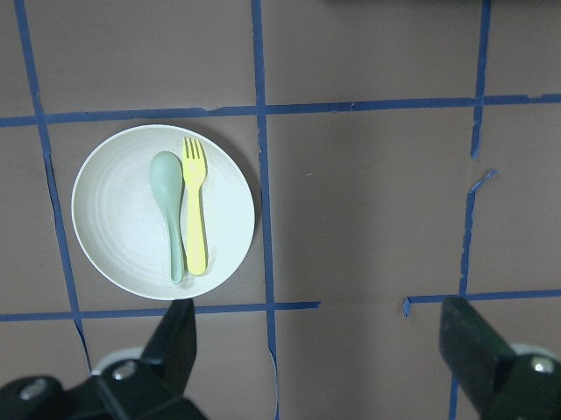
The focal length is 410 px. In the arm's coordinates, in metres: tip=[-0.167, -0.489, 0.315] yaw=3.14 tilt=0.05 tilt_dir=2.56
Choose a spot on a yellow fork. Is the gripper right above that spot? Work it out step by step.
Yellow fork: pixel (195, 210)
Where the gripper would land: (291, 178)
Gap right in the image ≈ -0.109 m
Gap up in the image ≈ -0.032 m
Image right, in the arm's axes = (cos(yaw), sin(yaw)) = (cos(3.14), sin(3.14)) = (-1.000, 0.002)
Image up, in the arm's axes = (-sin(yaw), cos(yaw)) = (-0.002, -1.000)
Move = gap right × image right + gap up × image up = -0.109 × (-1.000, 0.002) + (-0.032) × (-0.002, -1.000) = (0.109, 0.032) m
Target = tip + move = (-0.167, -0.489) + (0.109, 0.032) = (-0.058, -0.457) m
Distance to move = √(0.109² + 0.032²) = 0.114 m
Lined up (within 0.02 m)? 0.114 ≥ 0.02, so no
